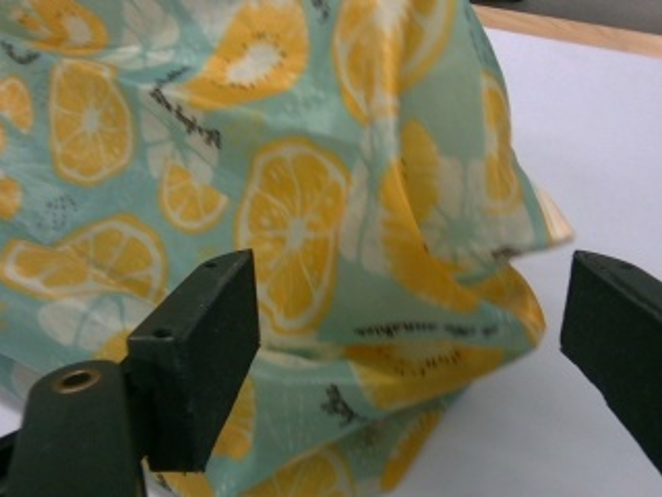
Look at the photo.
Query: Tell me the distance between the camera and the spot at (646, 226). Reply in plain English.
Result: Somewhere near 0.217 m.
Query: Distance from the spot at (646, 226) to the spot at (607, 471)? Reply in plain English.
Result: Best guess: 0.127 m.
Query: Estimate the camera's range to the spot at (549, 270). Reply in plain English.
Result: Looks like 0.206 m.
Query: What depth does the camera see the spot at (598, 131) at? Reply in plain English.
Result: I'd say 0.261 m.
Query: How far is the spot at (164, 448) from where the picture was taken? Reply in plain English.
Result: Depth: 0.071 m.
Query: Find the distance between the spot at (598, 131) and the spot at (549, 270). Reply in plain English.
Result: Looks like 0.115 m.
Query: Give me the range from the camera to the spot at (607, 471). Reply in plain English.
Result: Its depth is about 0.156 m.
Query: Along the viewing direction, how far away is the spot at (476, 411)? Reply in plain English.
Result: Depth: 0.173 m.
